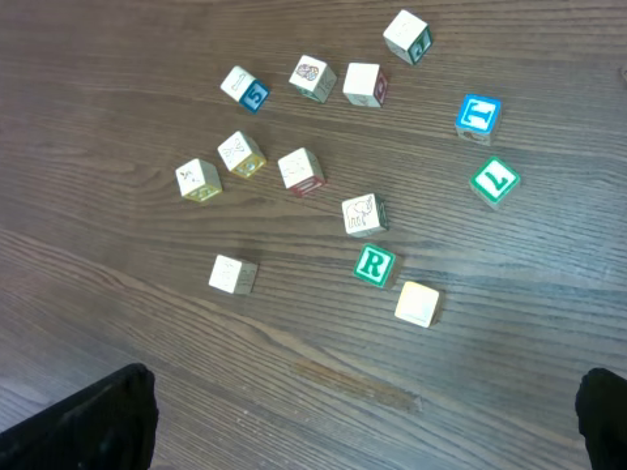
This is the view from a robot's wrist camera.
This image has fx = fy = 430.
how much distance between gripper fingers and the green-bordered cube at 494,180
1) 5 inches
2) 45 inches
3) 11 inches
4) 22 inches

3) 11 inches

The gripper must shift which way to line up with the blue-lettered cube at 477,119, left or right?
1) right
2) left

1) right

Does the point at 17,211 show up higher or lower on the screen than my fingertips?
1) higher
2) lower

1) higher

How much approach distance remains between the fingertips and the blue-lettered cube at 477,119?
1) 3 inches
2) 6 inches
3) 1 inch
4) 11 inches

4) 11 inches

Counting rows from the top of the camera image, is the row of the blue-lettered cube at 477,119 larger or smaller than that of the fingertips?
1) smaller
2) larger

1) smaller

